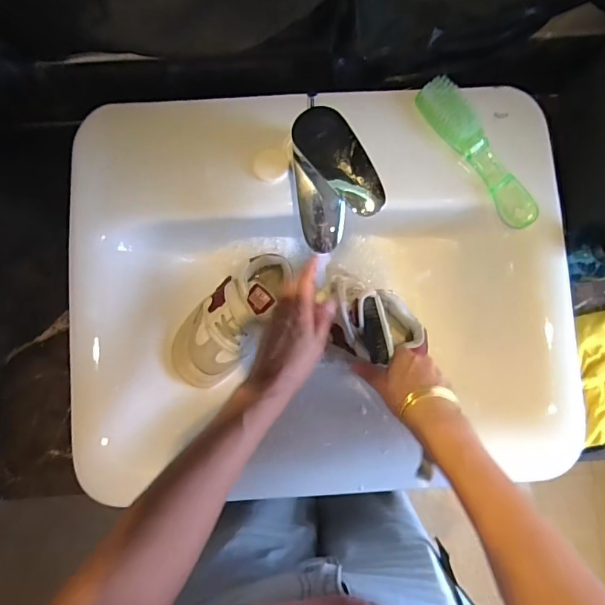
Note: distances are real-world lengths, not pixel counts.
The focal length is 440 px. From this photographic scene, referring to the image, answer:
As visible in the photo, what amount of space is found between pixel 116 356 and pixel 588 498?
51.62 inches

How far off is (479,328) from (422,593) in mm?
303

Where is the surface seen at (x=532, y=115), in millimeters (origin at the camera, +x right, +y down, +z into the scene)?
(259, -210, 498)

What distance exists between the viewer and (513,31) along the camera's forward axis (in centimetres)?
45.7

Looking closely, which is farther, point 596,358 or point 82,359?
point 596,358

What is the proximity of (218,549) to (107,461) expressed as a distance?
15.7cm

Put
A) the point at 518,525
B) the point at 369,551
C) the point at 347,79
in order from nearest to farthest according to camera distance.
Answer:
the point at 518,525 → the point at 369,551 → the point at 347,79

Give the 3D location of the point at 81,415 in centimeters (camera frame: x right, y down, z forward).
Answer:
(-23.6, 12.0, 47.3)

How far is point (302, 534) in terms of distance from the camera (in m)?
0.561

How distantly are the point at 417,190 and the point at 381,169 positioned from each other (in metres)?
0.053

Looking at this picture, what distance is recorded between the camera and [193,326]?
1.737 feet

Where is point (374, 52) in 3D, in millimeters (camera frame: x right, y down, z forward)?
(76, -261, 461)

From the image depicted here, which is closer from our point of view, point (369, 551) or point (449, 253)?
point (369, 551)

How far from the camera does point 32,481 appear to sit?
56.1 cm

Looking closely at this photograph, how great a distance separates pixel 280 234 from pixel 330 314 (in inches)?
7.03

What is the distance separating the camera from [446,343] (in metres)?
0.579

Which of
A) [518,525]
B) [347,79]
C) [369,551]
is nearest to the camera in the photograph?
[518,525]

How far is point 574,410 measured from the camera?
47.3cm

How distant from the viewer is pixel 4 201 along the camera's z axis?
1.932 feet

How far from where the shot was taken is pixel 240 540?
0.514 m

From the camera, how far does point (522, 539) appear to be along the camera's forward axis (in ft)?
0.969

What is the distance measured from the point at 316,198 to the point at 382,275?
8.31 inches

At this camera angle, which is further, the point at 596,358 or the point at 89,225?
the point at 596,358
